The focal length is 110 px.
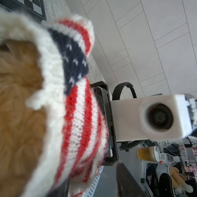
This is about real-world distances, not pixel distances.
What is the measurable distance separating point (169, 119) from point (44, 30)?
96 millimetres

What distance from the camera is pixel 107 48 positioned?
2.250 ft

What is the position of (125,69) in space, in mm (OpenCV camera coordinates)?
(167, -168, 702)

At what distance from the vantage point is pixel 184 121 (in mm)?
83

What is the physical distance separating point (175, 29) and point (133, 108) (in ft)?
1.99

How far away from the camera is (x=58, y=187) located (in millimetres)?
61

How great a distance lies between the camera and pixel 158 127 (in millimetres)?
92

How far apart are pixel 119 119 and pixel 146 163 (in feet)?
3.13

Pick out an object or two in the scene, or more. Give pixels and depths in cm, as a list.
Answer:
- hem [82, 119]: 5.9 cm

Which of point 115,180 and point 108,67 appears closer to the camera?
point 115,180

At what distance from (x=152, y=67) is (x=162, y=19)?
208 millimetres

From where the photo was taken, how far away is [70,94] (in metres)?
0.05

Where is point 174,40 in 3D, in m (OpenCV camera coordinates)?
(0.362, -0.254, 0.561)

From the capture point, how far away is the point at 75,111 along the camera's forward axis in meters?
0.06

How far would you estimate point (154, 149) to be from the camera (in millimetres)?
729

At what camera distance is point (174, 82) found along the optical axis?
64.0cm

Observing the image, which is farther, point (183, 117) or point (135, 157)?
point (135, 157)

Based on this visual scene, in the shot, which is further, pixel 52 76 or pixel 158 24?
pixel 158 24
